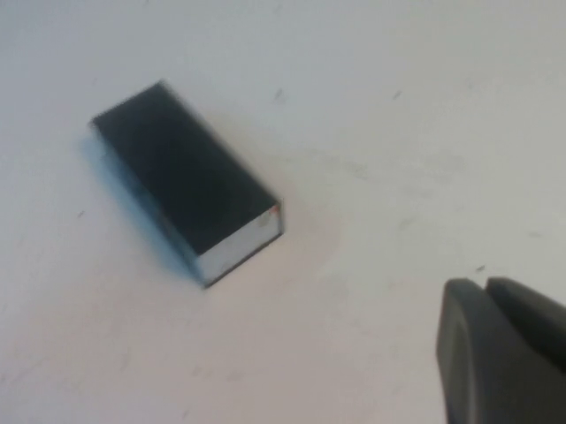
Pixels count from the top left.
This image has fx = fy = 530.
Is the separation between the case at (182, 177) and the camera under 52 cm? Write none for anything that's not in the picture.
Yes.

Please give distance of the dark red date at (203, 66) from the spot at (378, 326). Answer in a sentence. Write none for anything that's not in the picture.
none

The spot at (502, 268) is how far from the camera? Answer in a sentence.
The camera sees the spot at (502, 268) at a depth of 35.3 cm.

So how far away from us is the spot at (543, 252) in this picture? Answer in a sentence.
The depth at the spot at (543, 252) is 35.7 cm.

